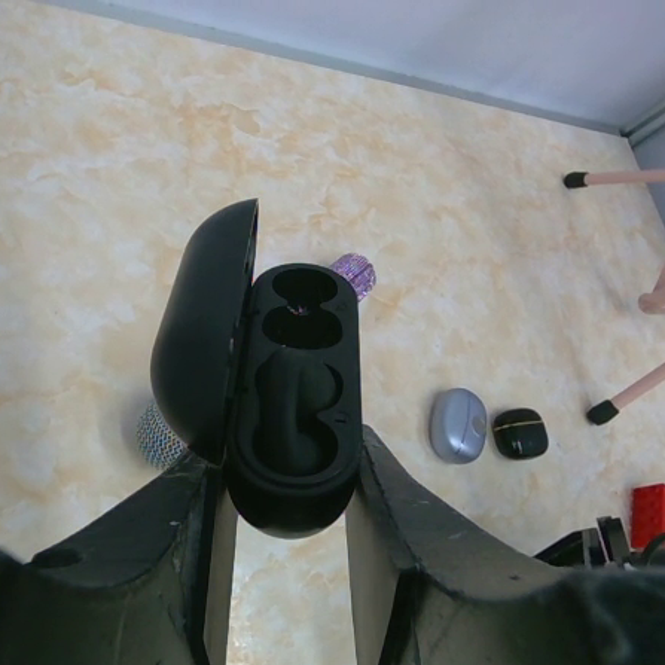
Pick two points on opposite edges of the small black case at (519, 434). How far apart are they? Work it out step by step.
True span ~ 4.3 cm
Edges: (513, 409), (525, 458)
Span in pixels = sqrt((525 - 513)**2 + (458 - 409)**2) = 50 px
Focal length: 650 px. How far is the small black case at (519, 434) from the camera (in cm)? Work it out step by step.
Distance = focal length * true span / span in pixels = 650 * 4.3 / 50 = 55.9 cm
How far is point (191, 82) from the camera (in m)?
0.534
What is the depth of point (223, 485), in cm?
11.0
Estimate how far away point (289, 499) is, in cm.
10.5
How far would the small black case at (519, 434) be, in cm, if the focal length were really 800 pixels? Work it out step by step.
Distance = focal length * true span / span in pixels = 800 * 4.3 / 50 = 68.8 cm
